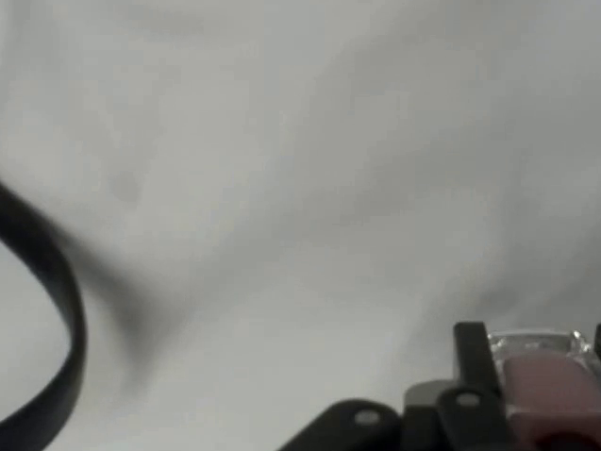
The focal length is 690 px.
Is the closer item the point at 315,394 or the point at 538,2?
the point at 538,2

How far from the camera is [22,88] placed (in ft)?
0.706

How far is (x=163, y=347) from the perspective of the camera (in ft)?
0.756

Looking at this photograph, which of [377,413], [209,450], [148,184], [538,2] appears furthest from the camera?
[209,450]

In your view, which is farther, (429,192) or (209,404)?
(209,404)

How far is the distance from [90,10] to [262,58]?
0.048 meters

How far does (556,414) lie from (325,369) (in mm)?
104

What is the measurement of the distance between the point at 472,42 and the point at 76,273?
13.9cm

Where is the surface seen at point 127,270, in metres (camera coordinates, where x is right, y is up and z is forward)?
(-0.052, -0.014, 0.225)

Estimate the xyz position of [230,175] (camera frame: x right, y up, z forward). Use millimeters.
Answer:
(-19, 14, 207)

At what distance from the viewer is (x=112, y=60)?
205 millimetres

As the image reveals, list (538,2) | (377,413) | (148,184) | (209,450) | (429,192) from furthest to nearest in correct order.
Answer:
1. (209,450)
2. (148,184)
3. (429,192)
4. (538,2)
5. (377,413)

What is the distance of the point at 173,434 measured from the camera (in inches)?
9.47

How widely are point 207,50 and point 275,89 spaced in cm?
2.1

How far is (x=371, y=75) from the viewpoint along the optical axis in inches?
7.38

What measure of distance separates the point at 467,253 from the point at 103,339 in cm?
12.1

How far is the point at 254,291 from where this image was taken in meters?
0.216

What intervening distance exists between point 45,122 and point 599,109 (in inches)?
6.12

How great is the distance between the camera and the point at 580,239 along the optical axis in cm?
18.5

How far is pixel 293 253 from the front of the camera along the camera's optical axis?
0.686 ft

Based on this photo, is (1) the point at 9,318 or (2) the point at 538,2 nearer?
(2) the point at 538,2

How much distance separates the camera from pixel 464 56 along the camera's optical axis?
0.179m

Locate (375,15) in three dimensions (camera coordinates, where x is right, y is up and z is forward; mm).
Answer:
(20, 54, 182)
